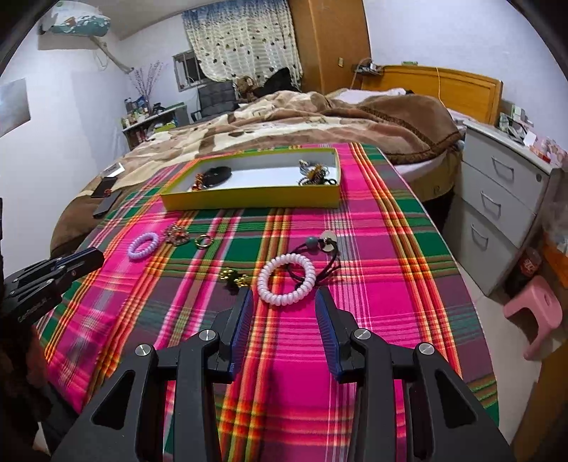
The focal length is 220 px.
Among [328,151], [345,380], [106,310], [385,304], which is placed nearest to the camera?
[345,380]

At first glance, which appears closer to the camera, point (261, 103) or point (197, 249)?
point (197, 249)

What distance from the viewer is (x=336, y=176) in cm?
34.6

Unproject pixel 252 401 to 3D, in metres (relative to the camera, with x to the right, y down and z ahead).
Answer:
(-0.020, 0.110, 0.117)

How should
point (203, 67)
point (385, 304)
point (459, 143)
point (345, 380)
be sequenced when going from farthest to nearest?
point (203, 67) > point (459, 143) > point (385, 304) > point (345, 380)

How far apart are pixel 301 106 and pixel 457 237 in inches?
45.15

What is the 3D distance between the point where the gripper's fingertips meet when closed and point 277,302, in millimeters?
47

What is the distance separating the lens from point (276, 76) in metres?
2.12

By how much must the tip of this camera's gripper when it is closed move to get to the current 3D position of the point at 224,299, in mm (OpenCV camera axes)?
(-54, 19, 60)

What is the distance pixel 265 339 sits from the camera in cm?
15.6

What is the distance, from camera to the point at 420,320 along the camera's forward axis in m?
0.14

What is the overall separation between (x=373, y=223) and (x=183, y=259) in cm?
22.9

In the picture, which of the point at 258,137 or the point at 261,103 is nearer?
the point at 258,137

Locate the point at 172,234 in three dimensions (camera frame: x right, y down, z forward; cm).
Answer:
(-15.3, -0.6, 27.7)

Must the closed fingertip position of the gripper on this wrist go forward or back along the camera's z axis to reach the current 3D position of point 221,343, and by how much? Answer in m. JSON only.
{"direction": "back", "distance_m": 0.056}

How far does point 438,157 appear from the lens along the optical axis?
603 millimetres

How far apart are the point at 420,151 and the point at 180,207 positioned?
2.490 feet

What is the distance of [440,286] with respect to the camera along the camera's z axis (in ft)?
0.53

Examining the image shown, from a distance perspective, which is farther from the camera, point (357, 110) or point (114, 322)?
point (357, 110)

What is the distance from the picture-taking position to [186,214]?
319 millimetres

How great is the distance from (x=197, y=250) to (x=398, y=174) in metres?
0.34

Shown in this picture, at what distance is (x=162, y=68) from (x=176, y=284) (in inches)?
120.97

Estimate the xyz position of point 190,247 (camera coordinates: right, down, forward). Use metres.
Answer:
(-0.113, 0.012, 0.254)

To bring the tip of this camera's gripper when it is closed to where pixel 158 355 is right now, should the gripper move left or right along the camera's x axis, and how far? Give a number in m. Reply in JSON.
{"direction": "left", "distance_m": 0.050}

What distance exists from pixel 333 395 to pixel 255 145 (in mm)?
784

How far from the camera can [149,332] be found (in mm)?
164

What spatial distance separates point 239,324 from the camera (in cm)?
8.7
